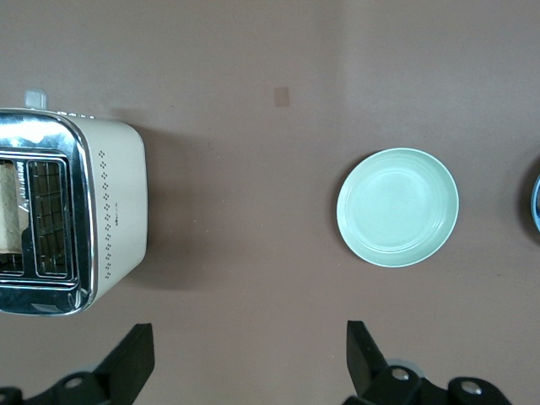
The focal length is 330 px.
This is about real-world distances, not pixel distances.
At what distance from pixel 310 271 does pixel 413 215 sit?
0.20 metres

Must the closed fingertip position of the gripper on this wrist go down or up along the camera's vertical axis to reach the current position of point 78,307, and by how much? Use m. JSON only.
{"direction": "down", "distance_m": 0.063}

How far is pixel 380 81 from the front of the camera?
516 millimetres

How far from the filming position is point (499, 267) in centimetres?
57.0

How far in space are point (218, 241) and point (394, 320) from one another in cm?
34.9

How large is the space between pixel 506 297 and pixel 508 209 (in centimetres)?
16.2

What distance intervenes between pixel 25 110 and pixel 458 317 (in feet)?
2.37

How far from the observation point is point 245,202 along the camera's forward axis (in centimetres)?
55.5

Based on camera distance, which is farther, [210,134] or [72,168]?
[210,134]

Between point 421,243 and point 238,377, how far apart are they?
418mm

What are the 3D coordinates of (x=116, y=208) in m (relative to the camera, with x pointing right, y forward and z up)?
(-0.207, 0.433, -0.004)

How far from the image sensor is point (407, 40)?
50.5 centimetres

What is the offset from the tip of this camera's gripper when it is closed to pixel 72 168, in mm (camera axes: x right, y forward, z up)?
(-215, 200, 105)

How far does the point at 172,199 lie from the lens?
0.56 meters

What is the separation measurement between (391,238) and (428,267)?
90 mm

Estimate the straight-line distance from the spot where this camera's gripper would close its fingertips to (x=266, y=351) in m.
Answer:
0.49

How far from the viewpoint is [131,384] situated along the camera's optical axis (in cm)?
12.6

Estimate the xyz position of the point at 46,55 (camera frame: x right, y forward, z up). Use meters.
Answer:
(-0.359, 0.515, 0.239)

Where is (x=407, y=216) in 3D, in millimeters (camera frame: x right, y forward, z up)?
(226, 548, -17)

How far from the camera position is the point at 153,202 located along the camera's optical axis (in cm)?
55.7

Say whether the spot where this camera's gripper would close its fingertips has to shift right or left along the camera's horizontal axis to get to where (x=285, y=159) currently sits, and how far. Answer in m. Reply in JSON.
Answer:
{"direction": "right", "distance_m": 0.032}

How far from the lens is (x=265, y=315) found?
594 millimetres

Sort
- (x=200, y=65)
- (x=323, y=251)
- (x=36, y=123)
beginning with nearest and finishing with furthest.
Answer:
1. (x=36, y=123)
2. (x=200, y=65)
3. (x=323, y=251)

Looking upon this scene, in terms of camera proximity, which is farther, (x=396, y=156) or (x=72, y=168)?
(x=396, y=156)

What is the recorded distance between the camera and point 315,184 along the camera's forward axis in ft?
1.80

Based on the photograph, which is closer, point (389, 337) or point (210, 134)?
point (210, 134)

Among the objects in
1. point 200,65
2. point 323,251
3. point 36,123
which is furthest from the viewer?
point 323,251
